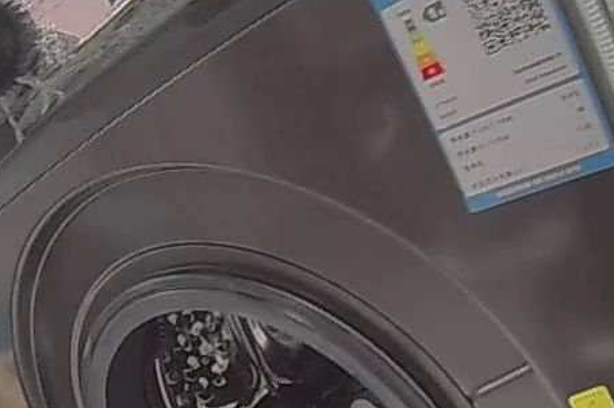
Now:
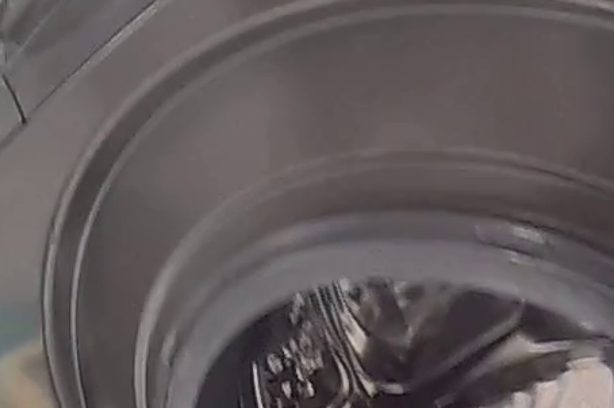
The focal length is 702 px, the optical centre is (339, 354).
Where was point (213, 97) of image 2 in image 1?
[99, 208]
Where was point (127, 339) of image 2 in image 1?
[65, 347]
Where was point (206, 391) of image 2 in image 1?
[111, 376]
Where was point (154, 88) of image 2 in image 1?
[68, 201]
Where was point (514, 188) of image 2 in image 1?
[249, 264]
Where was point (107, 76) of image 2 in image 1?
[42, 192]
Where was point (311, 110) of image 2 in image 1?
[149, 219]
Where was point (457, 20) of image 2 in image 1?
[206, 181]
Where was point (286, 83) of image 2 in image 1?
[134, 204]
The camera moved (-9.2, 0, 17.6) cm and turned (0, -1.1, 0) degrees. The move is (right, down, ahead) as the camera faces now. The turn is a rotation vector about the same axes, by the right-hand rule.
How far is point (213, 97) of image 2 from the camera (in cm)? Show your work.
Match in image 1: (99, 208)
Lens distortion: too large to triangulate
Depth ≈ 22.6 cm
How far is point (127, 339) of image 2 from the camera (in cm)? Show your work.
Match in image 1: (65, 347)
Lens distortion: too large to triangulate
Depth ≈ 32.6 cm
